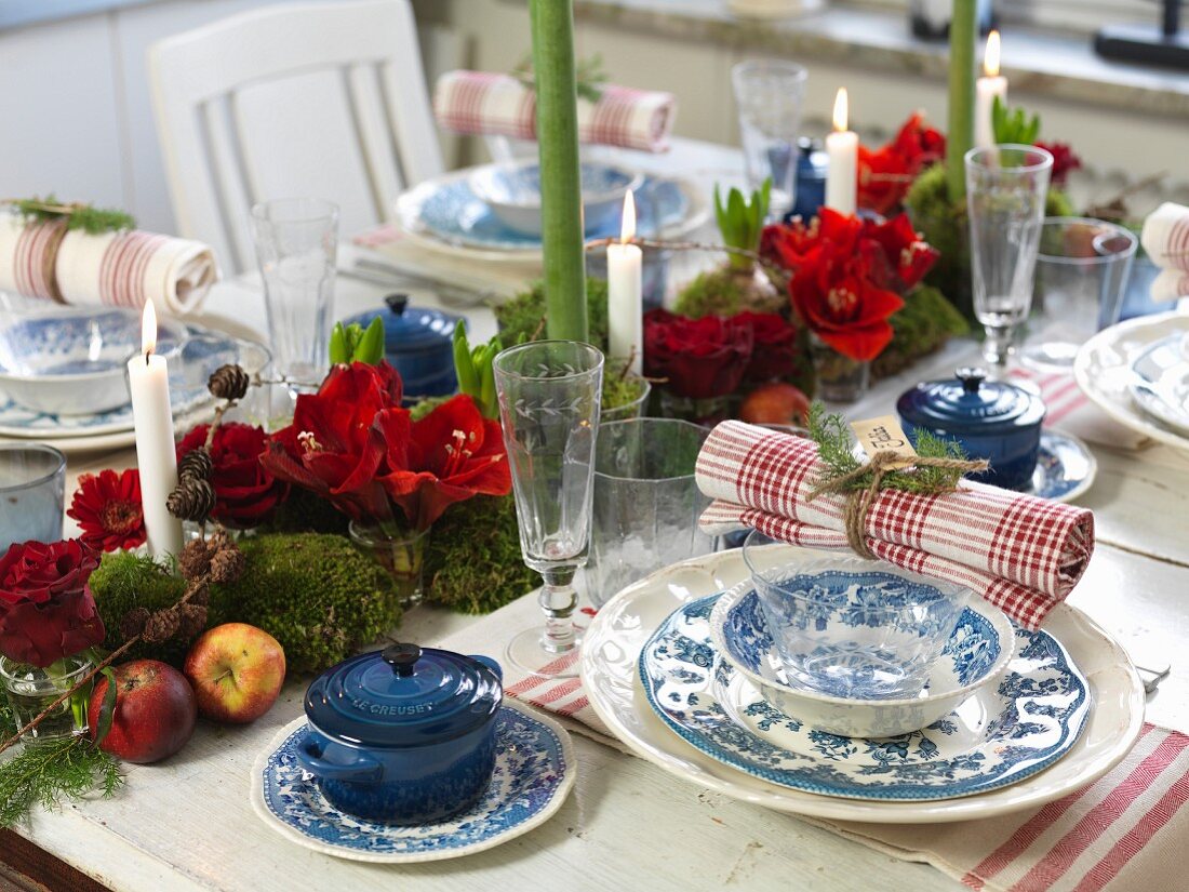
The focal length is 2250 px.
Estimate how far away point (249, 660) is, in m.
1.273
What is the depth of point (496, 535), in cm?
144.8
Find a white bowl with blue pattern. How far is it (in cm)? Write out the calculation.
Pixel: (863, 716)
Endpoints: (720, 656), (996, 678)
Apparent size = sqrt((996 - 720)^2 + (678 - 656)^2) = 277 px
Actual size: about 15.0 cm
Distance = focal length * actual size / apparent size = 2250 * 15.0 / 277 = 121.8 cm
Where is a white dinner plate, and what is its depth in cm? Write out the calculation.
Pixel: (700, 770)
Endpoints: (582, 669), (1133, 741)
Apparent size = sqrt((1133 - 582)^2 + (741 - 669)^2) = 556 px
Actual size: about 30.0 cm
Distance = focal length * actual size / apparent size = 2250 * 30.0 / 556 = 121.4 cm
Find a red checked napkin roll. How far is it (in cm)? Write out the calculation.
Pixel: (900, 521)
Endpoints: (697, 467), (1082, 571)
Apparent size = sqrt((1082 - 697)^2 + (571 - 467)^2) = 399 px
Actual size: about 21.3 cm
Distance = focal length * actual size / apparent size = 2250 * 21.3 / 399 = 120.1 cm
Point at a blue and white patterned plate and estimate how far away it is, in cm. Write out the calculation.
Pixel: (859, 762)
Endpoints: (650, 702), (1073, 741)
Apparent size = sqrt((1073 - 650)^2 + (741 - 702)^2) = 425 px
Actual size: about 22.8 cm
Distance = focal length * actual size / apparent size = 2250 * 22.8 / 425 = 120.7 cm
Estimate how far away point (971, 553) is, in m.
1.180
